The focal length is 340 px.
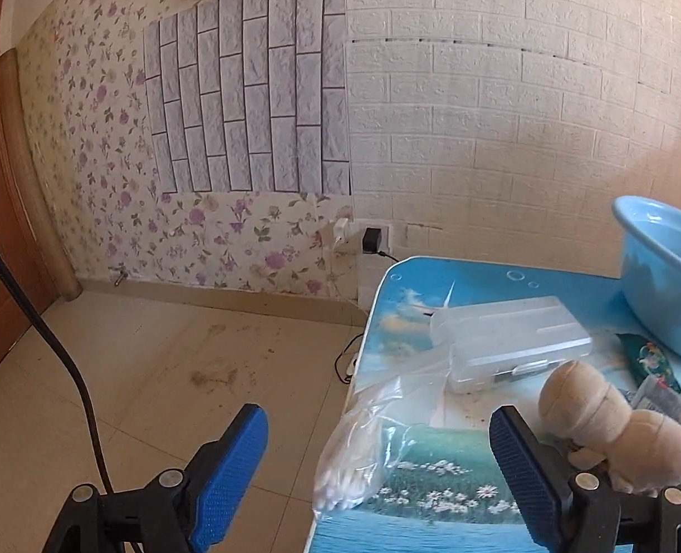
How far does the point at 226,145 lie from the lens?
88.1 cm

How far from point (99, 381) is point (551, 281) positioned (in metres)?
1.326

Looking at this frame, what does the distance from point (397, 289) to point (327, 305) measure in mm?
769

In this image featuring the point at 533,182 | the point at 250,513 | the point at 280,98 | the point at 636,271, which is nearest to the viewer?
the point at 636,271

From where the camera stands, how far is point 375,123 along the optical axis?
29.50 inches

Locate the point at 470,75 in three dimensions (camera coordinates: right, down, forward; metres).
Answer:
(0.266, -0.453, 0.621)

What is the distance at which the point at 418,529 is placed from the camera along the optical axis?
13.3cm

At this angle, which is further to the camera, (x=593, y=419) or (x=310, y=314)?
(x=310, y=314)

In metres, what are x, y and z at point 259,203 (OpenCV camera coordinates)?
(-0.234, -0.212, 0.958)

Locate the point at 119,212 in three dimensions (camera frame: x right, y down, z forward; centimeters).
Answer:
(-87.1, -27.6, 113.2)

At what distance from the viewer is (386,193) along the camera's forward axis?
83.6 cm

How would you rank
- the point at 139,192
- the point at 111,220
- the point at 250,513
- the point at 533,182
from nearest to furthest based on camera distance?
1. the point at 250,513
2. the point at 533,182
3. the point at 139,192
4. the point at 111,220

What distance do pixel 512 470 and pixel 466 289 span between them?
0.249 meters

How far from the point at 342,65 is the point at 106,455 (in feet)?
3.955

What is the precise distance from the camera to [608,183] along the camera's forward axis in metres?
0.624

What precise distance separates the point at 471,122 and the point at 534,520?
78.4 centimetres

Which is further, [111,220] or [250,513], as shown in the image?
[111,220]

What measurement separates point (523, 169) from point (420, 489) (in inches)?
29.94

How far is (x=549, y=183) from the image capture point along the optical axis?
0.686m

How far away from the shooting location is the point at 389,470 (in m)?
0.165

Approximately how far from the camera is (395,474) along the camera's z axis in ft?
0.535

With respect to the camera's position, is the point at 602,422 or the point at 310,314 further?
the point at 310,314

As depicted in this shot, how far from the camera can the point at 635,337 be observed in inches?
8.18
